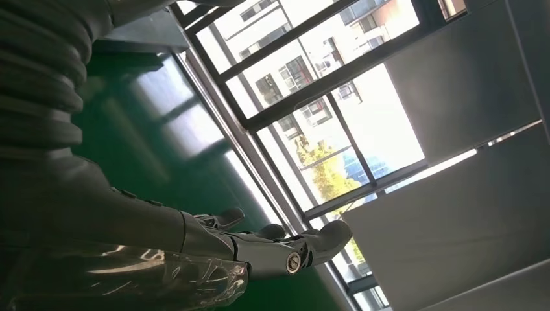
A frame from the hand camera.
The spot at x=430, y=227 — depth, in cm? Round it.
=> about 304 cm
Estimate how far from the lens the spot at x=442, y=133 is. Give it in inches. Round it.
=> about 113 in
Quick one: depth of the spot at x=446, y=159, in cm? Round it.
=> about 293 cm
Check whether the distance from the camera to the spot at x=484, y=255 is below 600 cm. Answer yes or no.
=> yes
